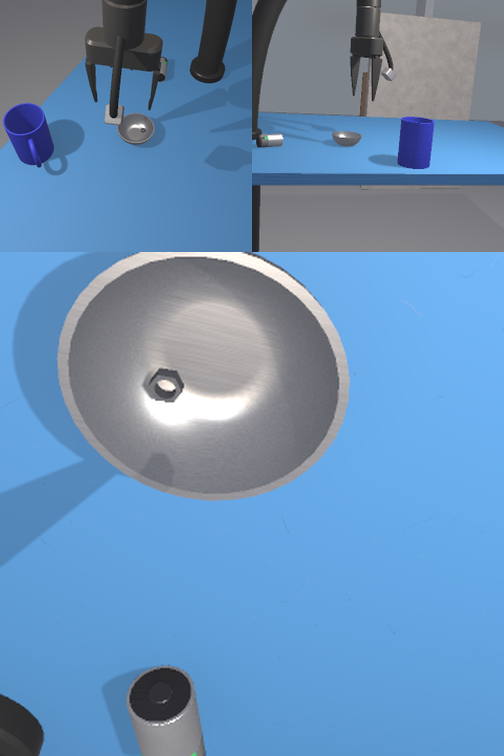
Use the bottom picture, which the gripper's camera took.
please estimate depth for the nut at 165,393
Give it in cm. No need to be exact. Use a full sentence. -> Along the camera's viewing axis, the nut at 165,393 is 21 centimeters out.
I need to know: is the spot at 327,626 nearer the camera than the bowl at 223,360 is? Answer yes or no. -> no
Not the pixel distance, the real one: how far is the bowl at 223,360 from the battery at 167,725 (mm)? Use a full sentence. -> Measured point to point, the bowl at 223,360 and the battery at 167,725 are 180 millimeters apart.
